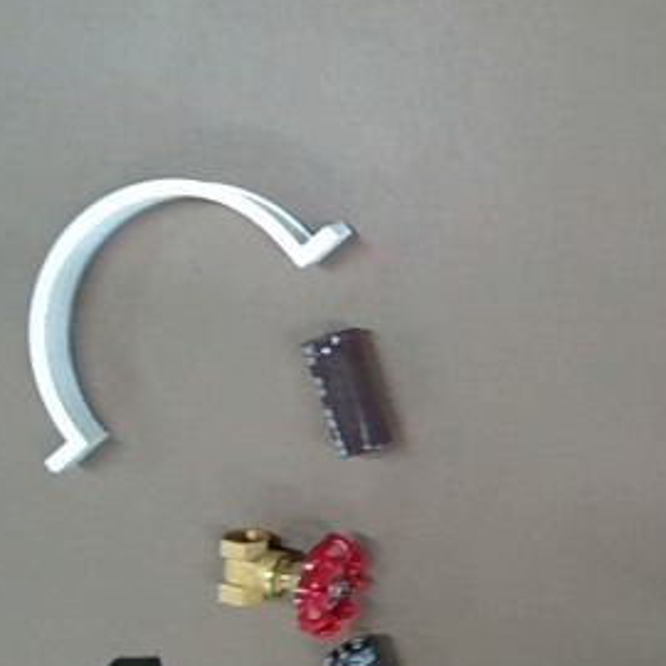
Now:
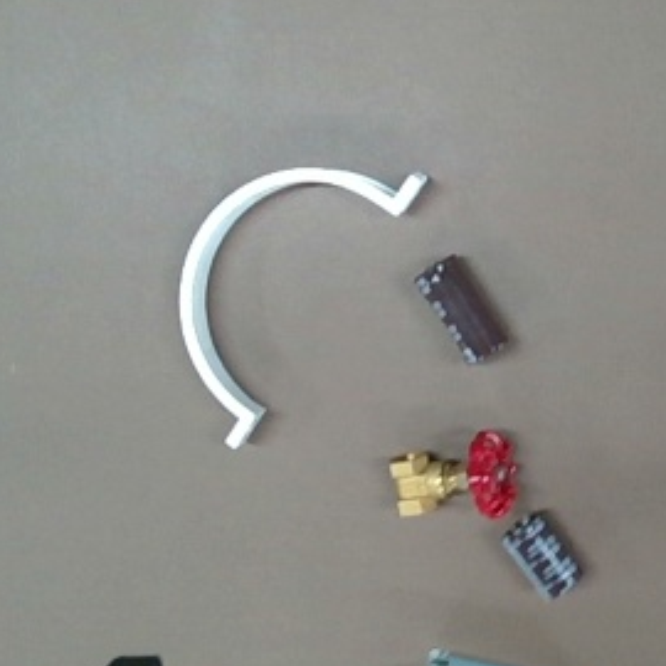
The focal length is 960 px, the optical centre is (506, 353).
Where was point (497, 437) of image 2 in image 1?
[347, 546]
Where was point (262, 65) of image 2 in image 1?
[202, 52]
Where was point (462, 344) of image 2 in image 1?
[335, 432]
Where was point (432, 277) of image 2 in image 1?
[323, 348]
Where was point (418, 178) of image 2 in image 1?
[337, 231]
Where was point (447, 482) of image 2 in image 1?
[278, 579]
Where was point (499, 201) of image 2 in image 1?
[426, 279]
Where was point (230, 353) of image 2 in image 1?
[85, 362]
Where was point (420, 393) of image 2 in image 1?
[281, 467]
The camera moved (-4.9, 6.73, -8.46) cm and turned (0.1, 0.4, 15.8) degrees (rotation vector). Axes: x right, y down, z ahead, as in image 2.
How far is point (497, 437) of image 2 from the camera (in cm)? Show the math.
In image 1: (347, 546)
Lens distortion: small
Without the rotation = (347, 546) rotated by (-0.1, -0.4, -15.8) degrees = (399, 585)
Shift in y = 585 − 437 = 148 px
Pixels from centre = 585 − 353 = 232 px
Depth = (focal length × move down − pixels from centre × move ahead) / shift = (960 × 6.73 − 232 × (-8.46)) / 148 = (6460.8 − (-1962.72)) / 148 = 8423.52 / 148 = 56.9 cm
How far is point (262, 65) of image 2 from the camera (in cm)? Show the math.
In image 1: (202, 52)
Lens distortion: small
Without the rotation = (202, 52) rotated by (-0.1, -0.4, -15.8) degrees = (124, 148)
Shift in x = 124 − 262 = -138 px
Pixels from centre = 124 − 506 = -382 px
Depth = (focal length × move right − pixels from centre × move ahead) / shift = (960 × (-4.9) − (-382) × (-8.46)) / (-138) = (-4704 − 3231.72) / (-138) = -7935.72 / (-138) = 57.5 cm
